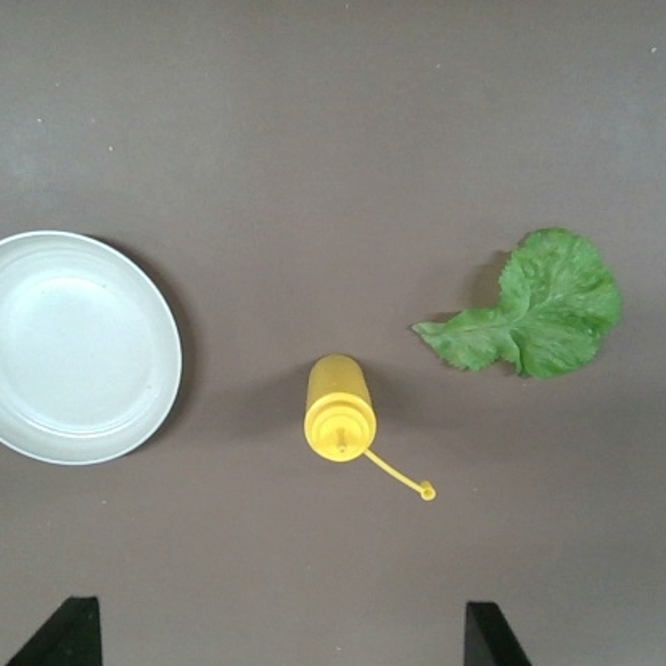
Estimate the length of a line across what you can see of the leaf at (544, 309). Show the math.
Physical span ~ 14.1 cm
Edges: (469, 369), (603, 264)
Span in pixels = sqrt((603 - 469)**2 + (369 - 264)**2) = 170 px
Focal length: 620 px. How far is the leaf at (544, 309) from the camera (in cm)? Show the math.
Depth = focal length * physical span / span in pixels = 620 * 14.1 / 170 = 51.4 cm
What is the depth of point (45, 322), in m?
0.526
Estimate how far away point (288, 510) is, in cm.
58.0
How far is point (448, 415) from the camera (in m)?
0.556
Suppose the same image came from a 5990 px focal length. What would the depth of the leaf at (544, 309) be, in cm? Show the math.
Depth = focal length * physical span / span in pixels = 5990 * 14.1 / 170 = 496.8 cm
